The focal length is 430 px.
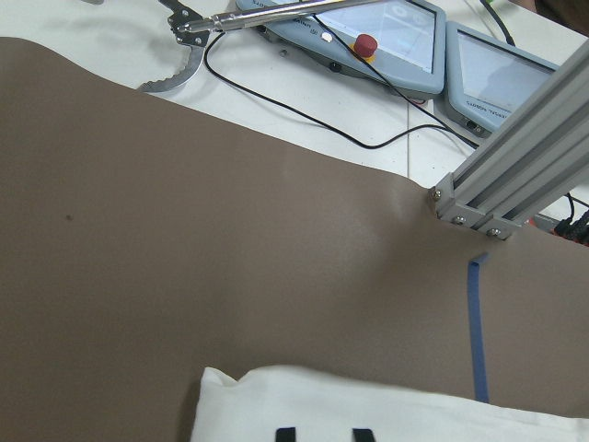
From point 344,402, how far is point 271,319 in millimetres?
62

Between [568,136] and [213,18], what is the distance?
15.55 inches

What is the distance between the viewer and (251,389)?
220mm

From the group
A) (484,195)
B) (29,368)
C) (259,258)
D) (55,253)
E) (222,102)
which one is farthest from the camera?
(222,102)

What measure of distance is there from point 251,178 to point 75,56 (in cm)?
30.0

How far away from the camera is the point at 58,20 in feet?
1.587

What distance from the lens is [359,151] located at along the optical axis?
1.707ft

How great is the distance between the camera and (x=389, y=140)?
0.546 m

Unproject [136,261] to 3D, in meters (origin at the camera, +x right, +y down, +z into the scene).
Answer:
(-0.092, 0.022, 0.248)

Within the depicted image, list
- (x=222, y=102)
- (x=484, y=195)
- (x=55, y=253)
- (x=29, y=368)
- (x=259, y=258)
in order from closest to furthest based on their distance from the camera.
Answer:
1. (x=29, y=368)
2. (x=55, y=253)
3. (x=259, y=258)
4. (x=484, y=195)
5. (x=222, y=102)

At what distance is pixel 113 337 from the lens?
0.223m

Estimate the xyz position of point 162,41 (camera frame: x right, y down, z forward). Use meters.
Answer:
(-0.161, -0.221, 0.520)

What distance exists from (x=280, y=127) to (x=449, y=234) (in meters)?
0.245

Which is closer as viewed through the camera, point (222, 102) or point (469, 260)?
point (469, 260)

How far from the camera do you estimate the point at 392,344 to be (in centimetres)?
27.2

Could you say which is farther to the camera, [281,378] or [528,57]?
[528,57]

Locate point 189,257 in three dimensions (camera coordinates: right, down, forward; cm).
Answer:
(-6.4, 2.0, 25.9)

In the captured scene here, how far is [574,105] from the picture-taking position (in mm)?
245

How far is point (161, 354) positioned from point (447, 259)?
0.214 metres

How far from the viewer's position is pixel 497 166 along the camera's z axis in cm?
29.4

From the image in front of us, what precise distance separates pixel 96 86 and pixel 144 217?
0.376 feet

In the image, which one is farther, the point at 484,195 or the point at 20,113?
the point at 484,195

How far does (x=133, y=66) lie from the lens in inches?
19.05
